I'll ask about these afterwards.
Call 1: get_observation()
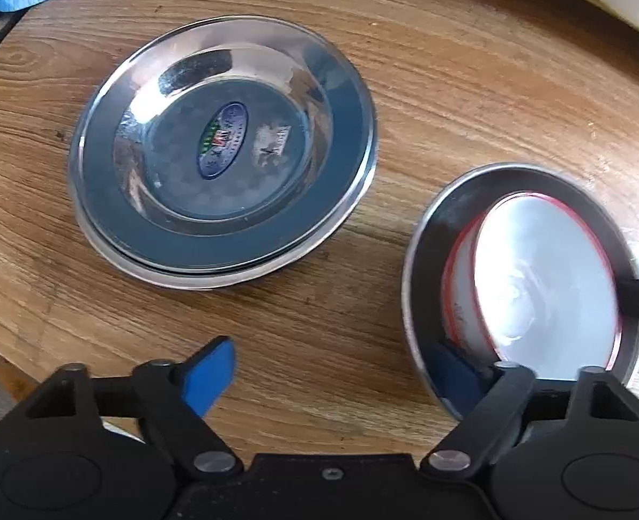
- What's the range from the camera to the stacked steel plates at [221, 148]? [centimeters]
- 21.0 cm
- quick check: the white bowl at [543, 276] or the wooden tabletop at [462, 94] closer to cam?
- the white bowl
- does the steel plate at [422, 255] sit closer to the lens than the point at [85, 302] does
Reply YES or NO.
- YES
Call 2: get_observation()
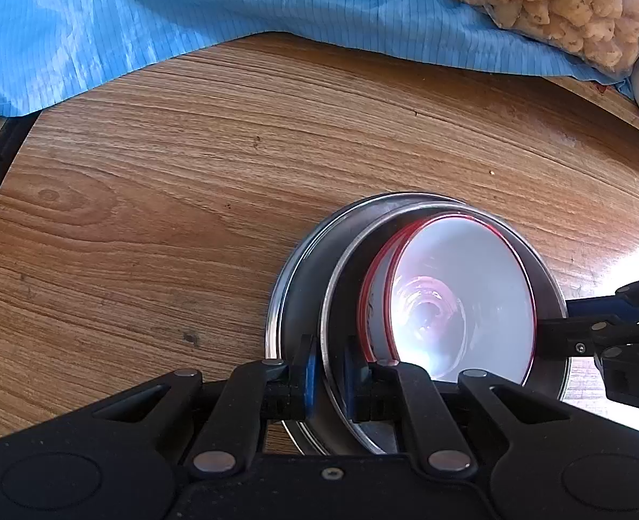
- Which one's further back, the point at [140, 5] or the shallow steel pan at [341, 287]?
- the point at [140, 5]
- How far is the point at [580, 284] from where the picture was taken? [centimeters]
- 25.3 cm
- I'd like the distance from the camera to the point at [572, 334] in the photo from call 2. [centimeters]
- 15.0 cm
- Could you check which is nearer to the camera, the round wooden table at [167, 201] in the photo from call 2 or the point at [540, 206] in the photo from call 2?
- the round wooden table at [167, 201] in the photo from call 2
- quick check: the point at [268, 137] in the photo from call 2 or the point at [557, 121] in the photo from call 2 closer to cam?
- the point at [268, 137] in the photo from call 2
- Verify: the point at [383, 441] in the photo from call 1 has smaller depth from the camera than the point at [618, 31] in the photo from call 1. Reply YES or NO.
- YES
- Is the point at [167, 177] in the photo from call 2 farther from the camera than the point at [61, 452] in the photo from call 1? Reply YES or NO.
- YES
